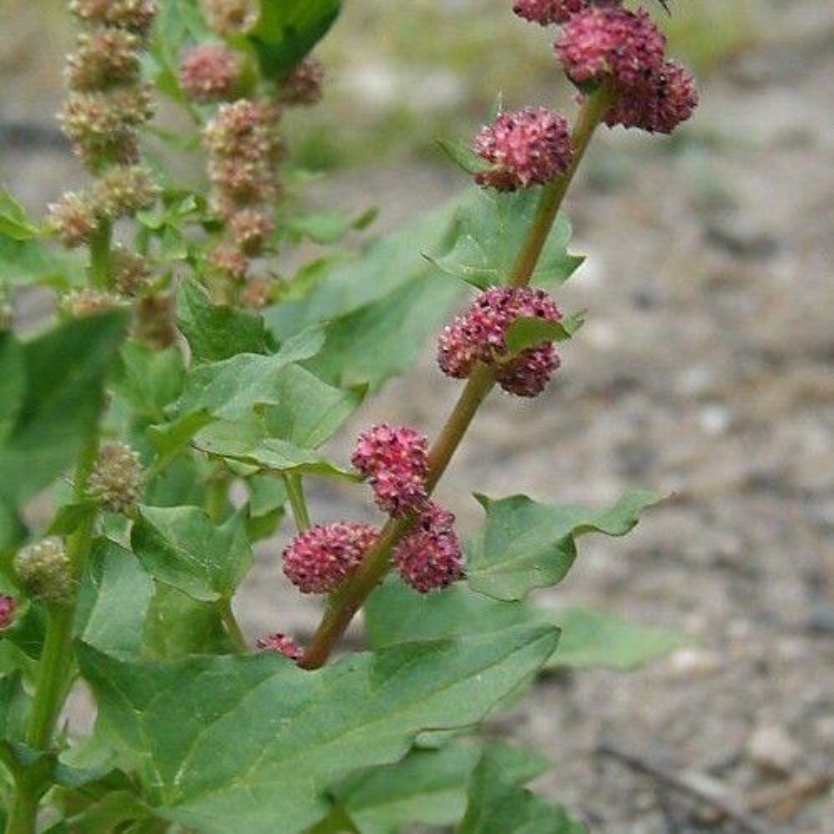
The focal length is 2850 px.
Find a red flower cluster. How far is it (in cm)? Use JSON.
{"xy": [243, 180], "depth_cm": 41.5}
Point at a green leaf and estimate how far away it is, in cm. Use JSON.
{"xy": [499, 615], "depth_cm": 47.7}
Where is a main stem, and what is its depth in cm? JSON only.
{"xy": [466, 402], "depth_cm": 36.3}
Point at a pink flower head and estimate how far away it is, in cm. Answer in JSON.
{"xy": [493, 340], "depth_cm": 35.4}
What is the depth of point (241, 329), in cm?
38.0
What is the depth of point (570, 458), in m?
0.64
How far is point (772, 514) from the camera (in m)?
0.61
